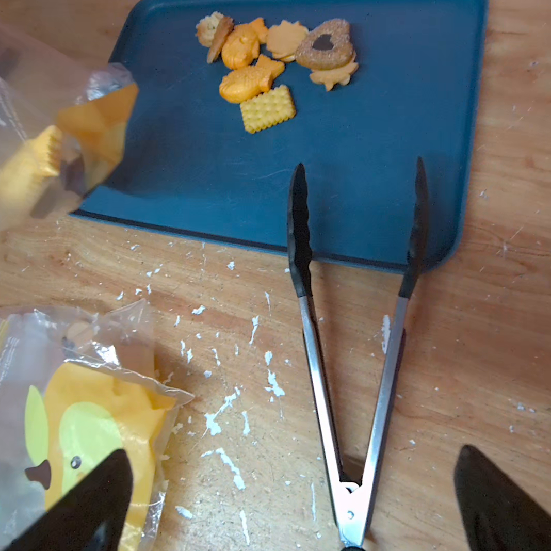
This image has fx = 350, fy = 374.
* **fingertips to the tray near x=200, y=178:** 11.0 in.
* **the brown cookie near x=324, y=51 L-R distance from jaws:** 0.9 in right.
* **measured fingertip distance to the bag near x=49, y=406:** 9.3 in.
* **TCP to the brown cookie near x=324, y=51 along tool axis:** 11.2 in.
* **up/down move to align with the brown cookie near x=324, y=51 (tool frame):** 4.4 in up.
